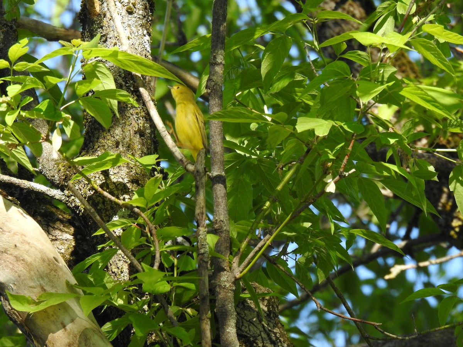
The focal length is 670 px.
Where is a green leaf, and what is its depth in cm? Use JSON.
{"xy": [130, 62], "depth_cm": 75.5}
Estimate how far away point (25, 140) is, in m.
0.754
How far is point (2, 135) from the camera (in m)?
0.747
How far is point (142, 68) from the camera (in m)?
0.762
